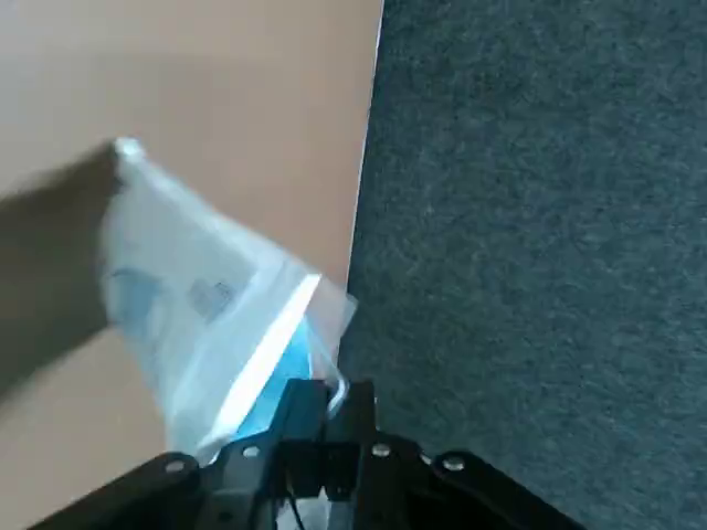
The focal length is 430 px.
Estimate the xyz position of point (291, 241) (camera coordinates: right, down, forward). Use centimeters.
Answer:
(-8.0, -3.5, 52.2)

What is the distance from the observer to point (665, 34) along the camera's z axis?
48.3cm

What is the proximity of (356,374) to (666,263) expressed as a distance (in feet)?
1.753

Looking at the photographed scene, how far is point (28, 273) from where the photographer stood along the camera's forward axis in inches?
9.94

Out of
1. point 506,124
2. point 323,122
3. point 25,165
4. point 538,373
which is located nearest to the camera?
point 25,165

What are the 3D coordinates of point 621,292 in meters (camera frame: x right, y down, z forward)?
(0.362, 0.031, 0.580)

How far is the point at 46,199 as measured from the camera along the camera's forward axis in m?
0.250

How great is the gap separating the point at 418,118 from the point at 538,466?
59.9 centimetres

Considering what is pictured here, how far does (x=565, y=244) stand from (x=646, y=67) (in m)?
0.230

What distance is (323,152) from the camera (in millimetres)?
532

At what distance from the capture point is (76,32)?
23.9 centimetres

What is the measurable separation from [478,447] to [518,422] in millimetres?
95

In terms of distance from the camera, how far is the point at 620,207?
1.809ft

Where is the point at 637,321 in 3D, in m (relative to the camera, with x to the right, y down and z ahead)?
(0.386, 0.072, 0.582)

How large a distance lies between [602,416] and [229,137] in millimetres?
648

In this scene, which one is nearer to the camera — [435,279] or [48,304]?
[48,304]

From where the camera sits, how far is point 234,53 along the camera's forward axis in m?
0.351

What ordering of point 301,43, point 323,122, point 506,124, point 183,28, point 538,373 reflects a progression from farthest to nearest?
1. point 538,373
2. point 506,124
3. point 323,122
4. point 301,43
5. point 183,28

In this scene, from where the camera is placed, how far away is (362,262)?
740 mm

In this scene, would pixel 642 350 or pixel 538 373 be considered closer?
pixel 642 350

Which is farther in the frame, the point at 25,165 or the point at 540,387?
the point at 540,387

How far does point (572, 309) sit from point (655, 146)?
237 mm

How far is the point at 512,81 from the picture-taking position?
1.842 ft
